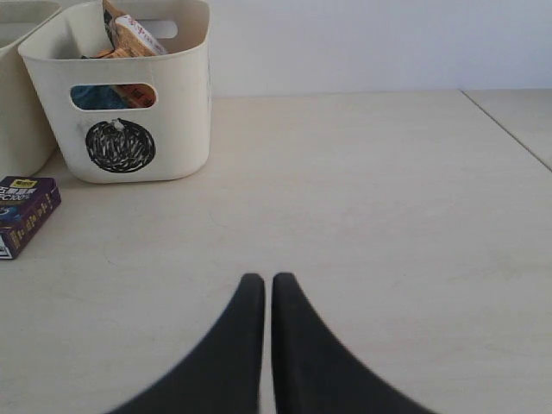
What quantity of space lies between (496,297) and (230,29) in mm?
476

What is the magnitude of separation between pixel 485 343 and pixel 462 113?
1.302ft

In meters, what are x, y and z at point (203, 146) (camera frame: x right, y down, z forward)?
(-0.081, -0.048, 0.485)

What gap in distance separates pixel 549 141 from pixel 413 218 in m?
0.261

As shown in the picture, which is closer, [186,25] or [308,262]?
[308,262]

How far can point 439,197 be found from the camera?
0.454m

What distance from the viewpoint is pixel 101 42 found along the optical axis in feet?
1.892

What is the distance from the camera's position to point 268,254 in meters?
0.385

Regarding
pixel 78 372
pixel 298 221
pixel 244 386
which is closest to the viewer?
pixel 244 386

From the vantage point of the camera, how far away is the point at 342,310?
13.11 inches

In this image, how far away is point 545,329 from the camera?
31.9 cm

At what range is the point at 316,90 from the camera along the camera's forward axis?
0.673 m

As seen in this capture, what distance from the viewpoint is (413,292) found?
13.69 inches

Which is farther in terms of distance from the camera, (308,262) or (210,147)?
(210,147)

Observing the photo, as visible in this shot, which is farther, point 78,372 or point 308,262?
point 308,262

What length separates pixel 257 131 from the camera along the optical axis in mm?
580

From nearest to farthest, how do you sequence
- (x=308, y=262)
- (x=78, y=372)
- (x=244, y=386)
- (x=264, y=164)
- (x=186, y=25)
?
1. (x=244, y=386)
2. (x=78, y=372)
3. (x=308, y=262)
4. (x=264, y=164)
5. (x=186, y=25)

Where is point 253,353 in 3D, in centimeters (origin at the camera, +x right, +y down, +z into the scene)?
(-0.4, 3.0, 7.7)

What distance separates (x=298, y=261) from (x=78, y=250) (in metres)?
0.201

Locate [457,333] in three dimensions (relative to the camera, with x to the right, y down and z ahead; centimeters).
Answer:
(13.5, 10.7, 31.7)

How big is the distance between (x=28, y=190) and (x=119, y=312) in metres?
0.174

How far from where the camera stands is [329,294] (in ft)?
1.137

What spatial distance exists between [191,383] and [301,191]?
0.400m
